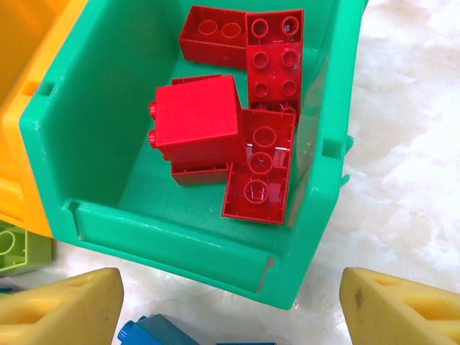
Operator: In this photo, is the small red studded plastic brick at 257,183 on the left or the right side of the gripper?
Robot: right
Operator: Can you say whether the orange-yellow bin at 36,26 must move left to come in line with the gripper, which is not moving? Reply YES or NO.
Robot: NO
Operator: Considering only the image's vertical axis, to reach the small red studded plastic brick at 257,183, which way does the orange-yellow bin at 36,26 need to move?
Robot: down
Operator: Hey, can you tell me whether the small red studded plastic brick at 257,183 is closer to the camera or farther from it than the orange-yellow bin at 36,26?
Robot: closer
